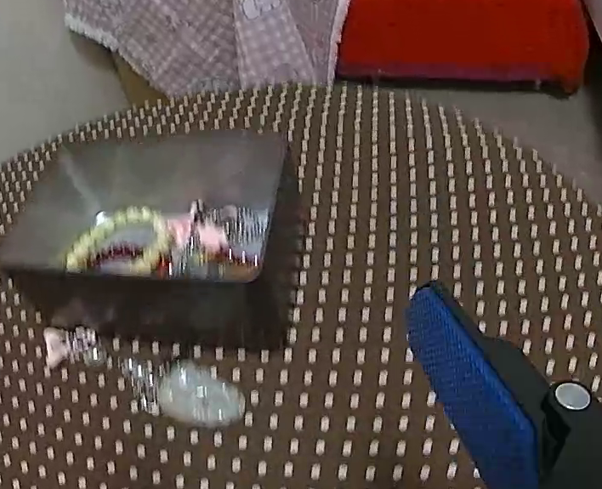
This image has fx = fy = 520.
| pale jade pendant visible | Yes. |
